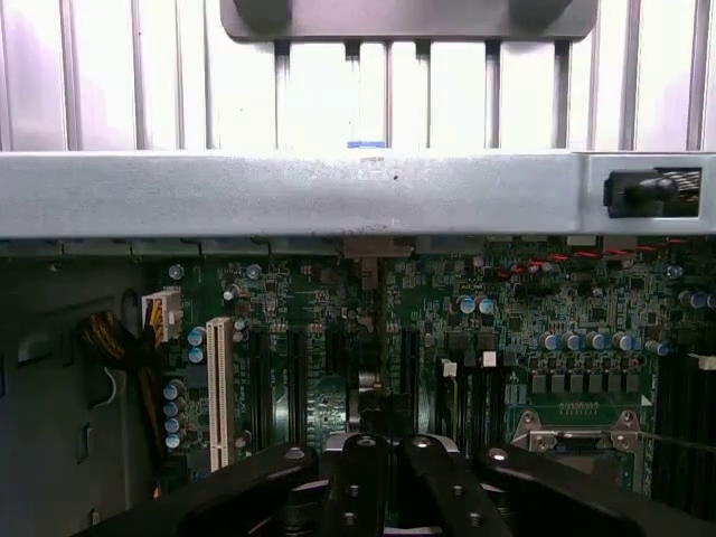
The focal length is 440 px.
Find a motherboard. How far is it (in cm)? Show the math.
Pixel: (528, 341)
Edges: (166, 365), (658, 365)
Size in pixels = 658 - 166 = 492 px
Real size ~ 27.3 cm
Distance from the camera = focal length * real size / size in pixels = 440 * 27.3 / 492 = 24.4 cm
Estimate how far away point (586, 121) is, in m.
0.250
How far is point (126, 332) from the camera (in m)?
0.188
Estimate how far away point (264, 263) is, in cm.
23.7
